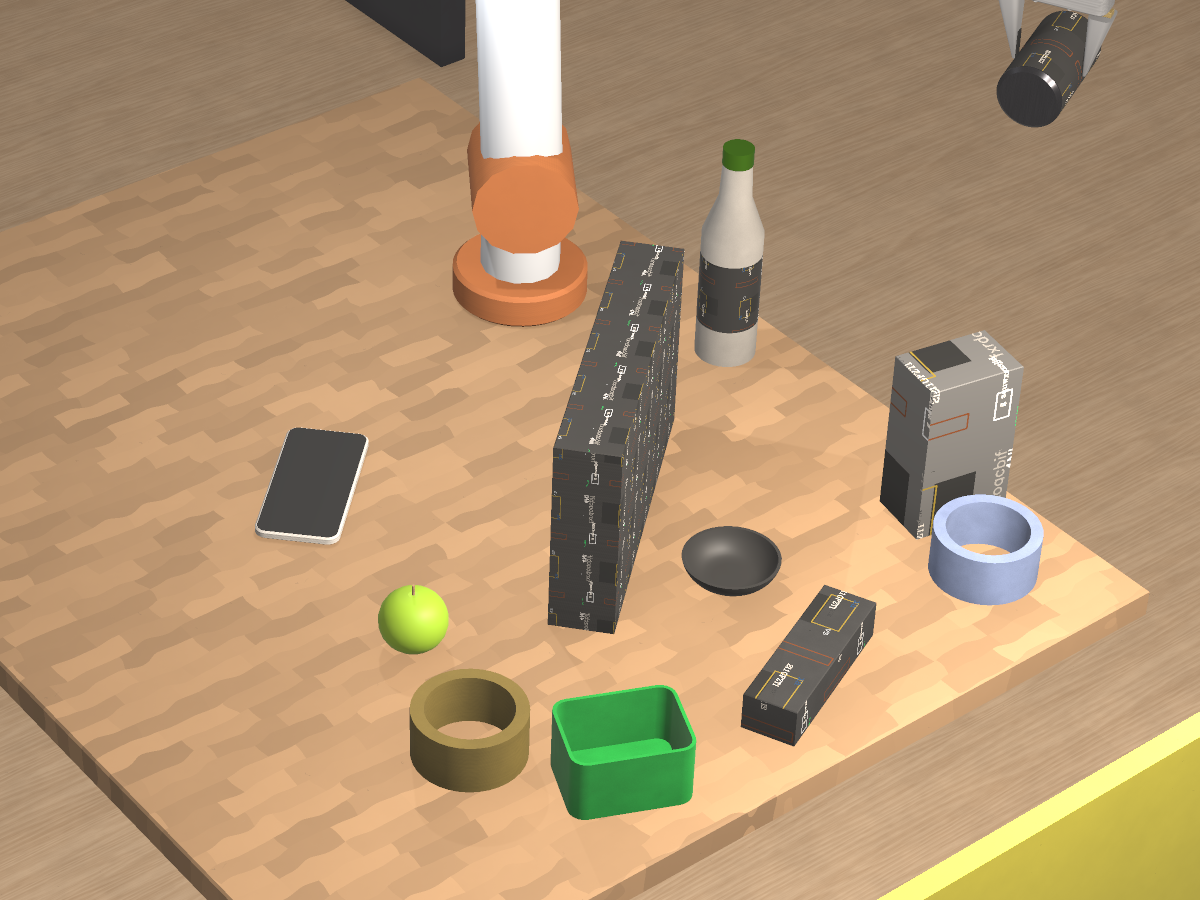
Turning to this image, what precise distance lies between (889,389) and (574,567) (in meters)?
1.780

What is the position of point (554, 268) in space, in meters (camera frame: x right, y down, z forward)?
(-0.045, -0.179, 3.205)

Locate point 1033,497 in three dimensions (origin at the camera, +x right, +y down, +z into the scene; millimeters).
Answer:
(577, 63, 4324)

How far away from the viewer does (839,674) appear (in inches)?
109.31

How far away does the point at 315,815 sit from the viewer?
2633 millimetres

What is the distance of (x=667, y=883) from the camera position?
12.214 ft

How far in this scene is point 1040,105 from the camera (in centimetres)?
308.9

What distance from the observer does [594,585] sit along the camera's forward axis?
9.175 feet

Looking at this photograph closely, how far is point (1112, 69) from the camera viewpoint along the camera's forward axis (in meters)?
5.230

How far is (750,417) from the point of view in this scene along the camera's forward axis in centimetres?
308.7

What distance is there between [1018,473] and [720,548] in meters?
1.524

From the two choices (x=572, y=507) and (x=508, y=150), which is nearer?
(x=572, y=507)

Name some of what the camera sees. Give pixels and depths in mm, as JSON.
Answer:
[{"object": "can", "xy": [1045, 70], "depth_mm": 3074}, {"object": "box", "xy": [808, 665], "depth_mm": 2743}]

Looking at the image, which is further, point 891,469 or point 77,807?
point 77,807

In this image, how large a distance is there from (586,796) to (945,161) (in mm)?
2532

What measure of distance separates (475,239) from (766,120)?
188.2cm

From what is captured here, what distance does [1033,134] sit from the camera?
506.2 centimetres
